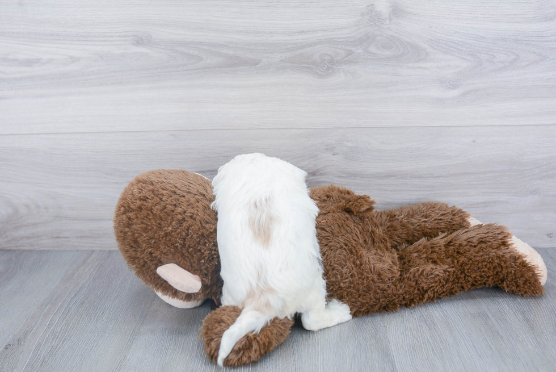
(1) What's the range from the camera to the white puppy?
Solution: Around 0.684 m
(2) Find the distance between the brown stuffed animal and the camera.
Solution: Around 0.752 m
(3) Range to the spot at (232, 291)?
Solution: Around 0.701 m
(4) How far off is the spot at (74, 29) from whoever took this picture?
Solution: Around 0.844 m
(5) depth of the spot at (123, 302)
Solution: Around 0.823 m
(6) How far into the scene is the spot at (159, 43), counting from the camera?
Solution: Around 0.836 m
